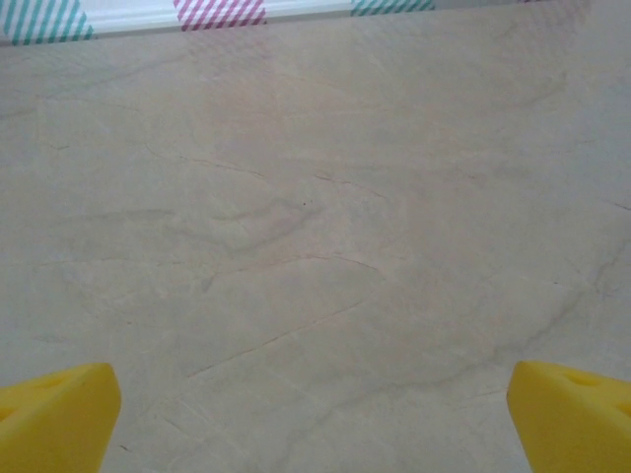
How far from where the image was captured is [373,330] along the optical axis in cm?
20.5

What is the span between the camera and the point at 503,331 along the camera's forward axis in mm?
201

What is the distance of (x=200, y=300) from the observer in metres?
0.22

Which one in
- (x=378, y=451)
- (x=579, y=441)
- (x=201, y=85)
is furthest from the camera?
(x=201, y=85)

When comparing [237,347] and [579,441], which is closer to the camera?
[579,441]

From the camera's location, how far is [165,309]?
21.7 centimetres

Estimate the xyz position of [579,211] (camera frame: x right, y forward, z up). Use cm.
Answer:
(16.9, 24.0, 1.7)

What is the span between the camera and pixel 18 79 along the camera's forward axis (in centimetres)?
35.2

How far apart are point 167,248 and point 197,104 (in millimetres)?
140

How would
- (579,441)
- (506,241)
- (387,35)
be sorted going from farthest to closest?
(387,35) > (506,241) > (579,441)

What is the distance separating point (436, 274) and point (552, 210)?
9.1 centimetres

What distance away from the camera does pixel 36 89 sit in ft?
1.12

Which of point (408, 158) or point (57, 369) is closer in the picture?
point (57, 369)

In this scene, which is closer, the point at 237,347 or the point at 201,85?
the point at 237,347

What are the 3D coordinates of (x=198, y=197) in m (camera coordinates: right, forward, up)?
(-0.075, 0.262, 0.027)

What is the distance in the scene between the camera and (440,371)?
19.1 centimetres

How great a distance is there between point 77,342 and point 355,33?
34.2cm

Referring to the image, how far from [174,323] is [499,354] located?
0.17m

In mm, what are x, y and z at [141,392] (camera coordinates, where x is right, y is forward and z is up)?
(-85, 193, -78)

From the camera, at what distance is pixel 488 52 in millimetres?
338

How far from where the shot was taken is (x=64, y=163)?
0.29 metres

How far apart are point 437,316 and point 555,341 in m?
0.06

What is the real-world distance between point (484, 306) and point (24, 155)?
34.2cm
